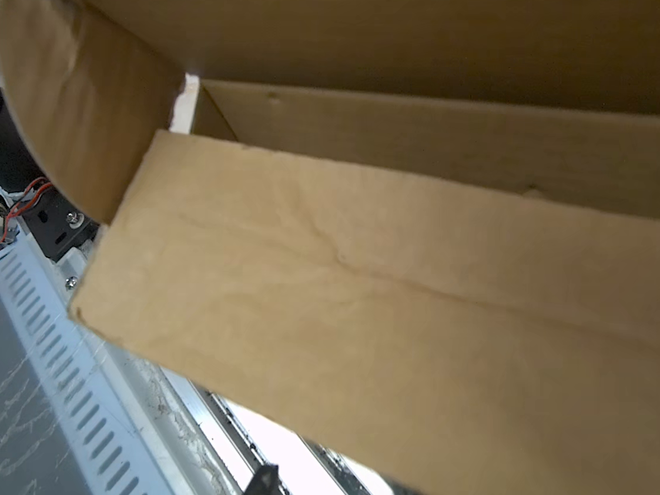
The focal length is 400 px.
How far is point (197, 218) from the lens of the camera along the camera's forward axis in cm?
9.4

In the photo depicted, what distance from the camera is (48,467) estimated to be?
245 millimetres

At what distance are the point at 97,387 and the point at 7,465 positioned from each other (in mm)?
72

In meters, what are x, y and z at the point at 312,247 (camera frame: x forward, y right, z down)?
(0.084, -0.004, 0.000)

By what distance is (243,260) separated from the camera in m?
0.089

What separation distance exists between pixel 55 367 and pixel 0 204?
0.169 meters

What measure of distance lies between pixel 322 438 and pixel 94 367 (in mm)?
252

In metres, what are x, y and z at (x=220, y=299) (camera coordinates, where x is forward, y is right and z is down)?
(0.089, -0.025, 0.011)

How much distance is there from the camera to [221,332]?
0.287 ft

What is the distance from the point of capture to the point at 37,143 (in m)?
0.090

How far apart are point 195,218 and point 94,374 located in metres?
0.229

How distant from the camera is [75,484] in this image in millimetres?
235

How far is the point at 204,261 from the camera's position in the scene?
0.092 m

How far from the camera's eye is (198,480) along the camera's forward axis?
217mm

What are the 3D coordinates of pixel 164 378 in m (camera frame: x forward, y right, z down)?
(0.250, -0.105, 0.078)

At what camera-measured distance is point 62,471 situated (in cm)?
24.1

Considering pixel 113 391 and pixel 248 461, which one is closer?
pixel 248 461

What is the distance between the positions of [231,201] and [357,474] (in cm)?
16.4

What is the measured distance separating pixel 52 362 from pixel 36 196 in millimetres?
139

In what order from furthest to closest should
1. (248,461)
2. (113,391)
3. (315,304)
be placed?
(113,391)
(248,461)
(315,304)

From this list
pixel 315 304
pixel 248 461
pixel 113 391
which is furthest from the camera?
pixel 113 391

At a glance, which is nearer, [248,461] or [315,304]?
[315,304]

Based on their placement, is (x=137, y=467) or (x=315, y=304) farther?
(x=137, y=467)
